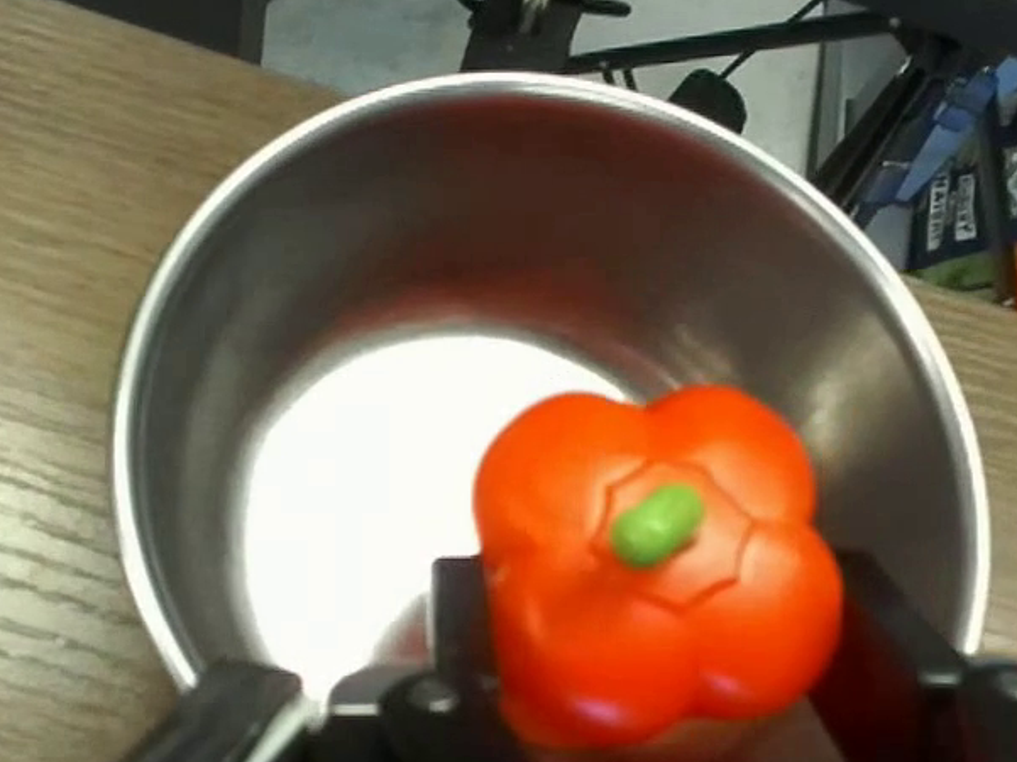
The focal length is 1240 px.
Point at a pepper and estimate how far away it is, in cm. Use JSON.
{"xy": [623, 651], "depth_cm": 14.8}
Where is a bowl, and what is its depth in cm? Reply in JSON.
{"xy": [461, 187], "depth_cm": 20.4}
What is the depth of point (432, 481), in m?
0.217
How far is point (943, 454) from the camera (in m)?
0.183
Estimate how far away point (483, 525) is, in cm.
16.2
